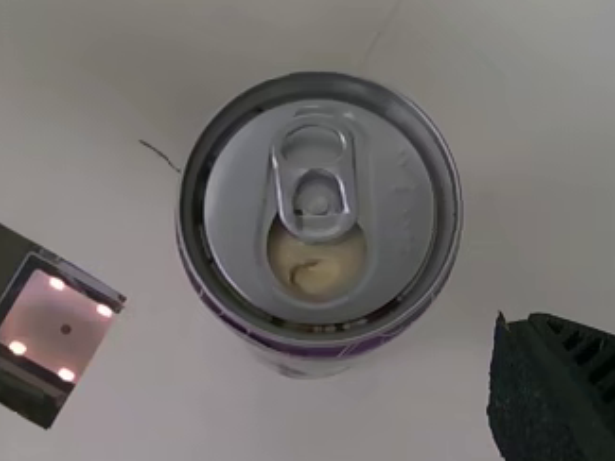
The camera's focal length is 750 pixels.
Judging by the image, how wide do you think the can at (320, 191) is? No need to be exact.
~2in
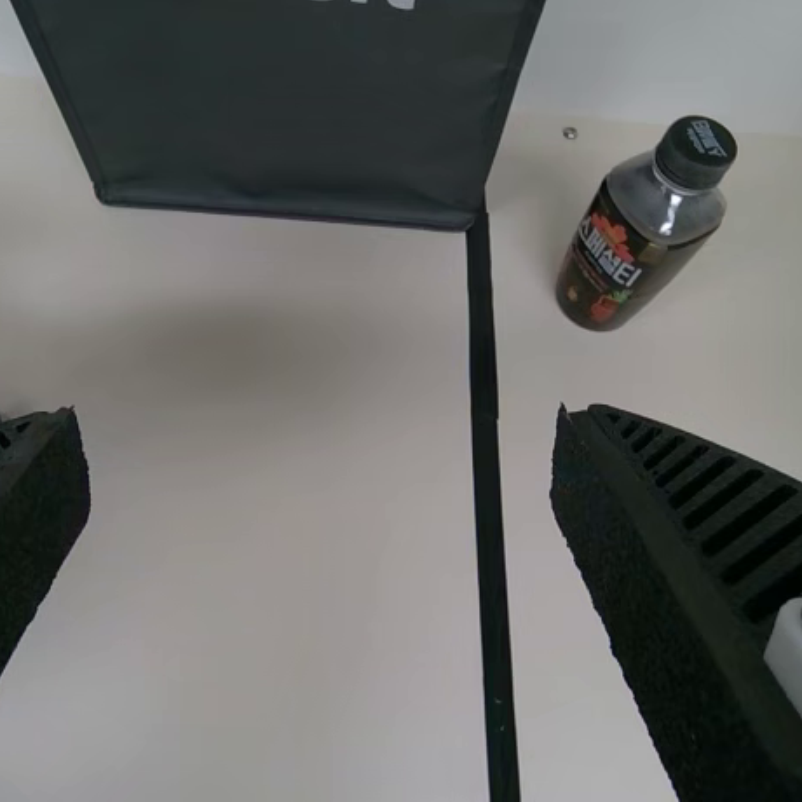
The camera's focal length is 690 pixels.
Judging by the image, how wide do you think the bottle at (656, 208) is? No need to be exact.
~3in
